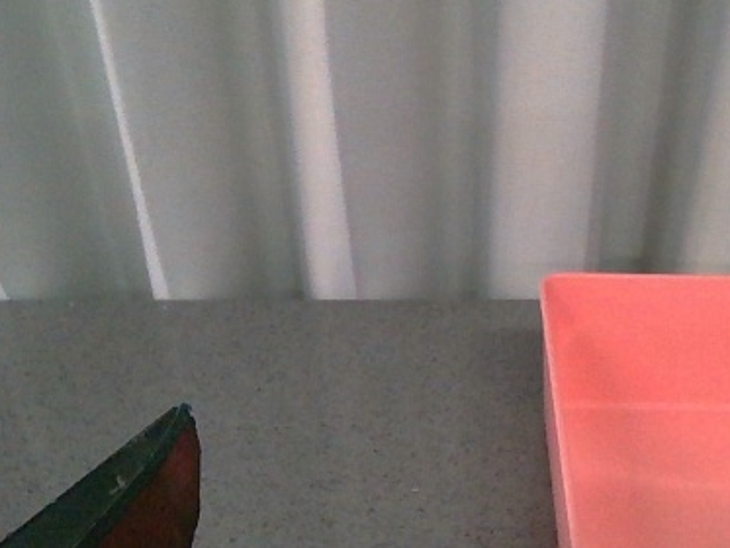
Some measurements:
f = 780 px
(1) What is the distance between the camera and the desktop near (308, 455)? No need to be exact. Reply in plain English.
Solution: In this image, the depth of the desktop near (308, 455) is roughly 524 mm.
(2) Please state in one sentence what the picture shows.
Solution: The picture shows a speckled grey surface with a coral-pink container on the right, a dark green and red pointed object at the lower left, and a pale curtain behind.
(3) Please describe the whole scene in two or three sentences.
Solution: A speckled grey surface extends across the lower part of the view, with a pale, pleated curtain hanging behind it. A coral-pink, open-topped container is partly visible at the right edge. At the lower left, a pointed object with a dark green upper side and a dark red side extends into view.
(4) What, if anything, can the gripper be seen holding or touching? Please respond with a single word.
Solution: Nothing
